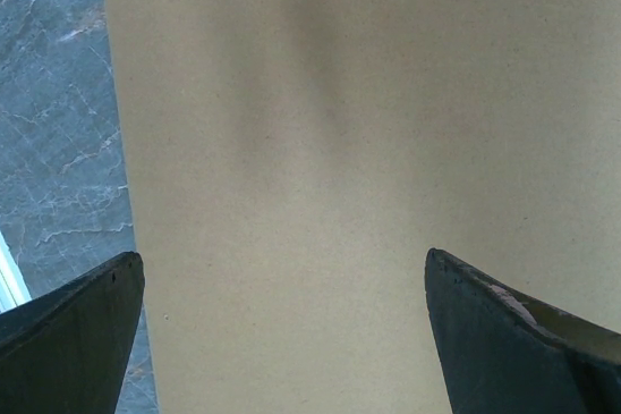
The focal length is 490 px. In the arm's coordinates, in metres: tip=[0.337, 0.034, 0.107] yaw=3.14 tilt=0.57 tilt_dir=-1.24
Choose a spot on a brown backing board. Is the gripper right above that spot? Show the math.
Brown backing board: pixel (408, 89)
Spot straight below the gripper: (322, 172)
Gap right in the image ≈ 0.037 m
Gap up in the image ≈ 0.039 m
Image right, in the arm's axes = (cos(yaw), sin(yaw)) = (cos(3.14), sin(3.14)) = (-1.000, 0.002)
Image up, in the arm's axes = (-sin(yaw), cos(yaw)) = (-0.002, -1.000)
Move = gap right × image right + gap up × image up = 0.037 × (-1.000, 0.002) + 0.039 × (-0.002, -1.000) = (-0.037, -0.039) m
Target = tip + move = (0.337, 0.034) + (-0.037, -0.039) = (0.300, -0.005) m
Length of the move = √((-0.037)² + (-0.039)²) = 0.054 m
Lined up (within 0.02 m)? 0.054 ≥ 0.02, so no
